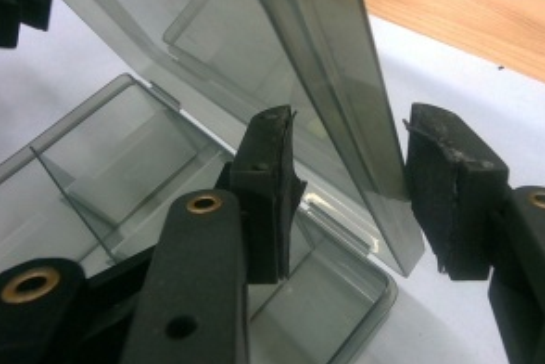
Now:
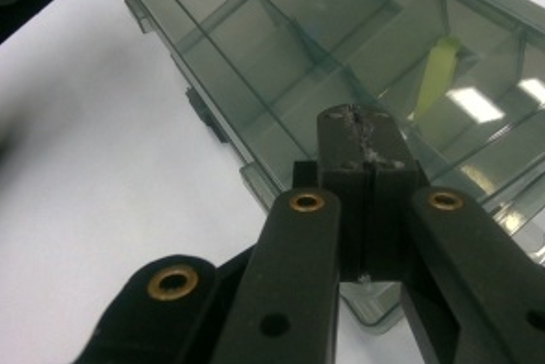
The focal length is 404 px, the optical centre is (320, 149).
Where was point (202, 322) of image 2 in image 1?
on the gripper
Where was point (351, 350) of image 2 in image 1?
out of view
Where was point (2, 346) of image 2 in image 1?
out of view
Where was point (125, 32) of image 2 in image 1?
out of view
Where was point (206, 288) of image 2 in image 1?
on the gripper
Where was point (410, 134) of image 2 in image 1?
hidden
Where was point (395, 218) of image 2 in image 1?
on the gripper
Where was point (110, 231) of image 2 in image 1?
out of view
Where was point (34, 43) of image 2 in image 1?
out of view
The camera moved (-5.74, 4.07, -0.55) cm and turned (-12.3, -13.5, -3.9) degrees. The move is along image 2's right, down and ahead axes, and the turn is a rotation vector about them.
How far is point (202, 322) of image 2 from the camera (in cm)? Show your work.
In image 1: it moves with the camera, so can't triangulate
Estimated depth ~ 5.4 cm
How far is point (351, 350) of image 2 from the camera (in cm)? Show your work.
In image 1: out of view, so can't triangulate
Estimated depth ~ 17.7 cm
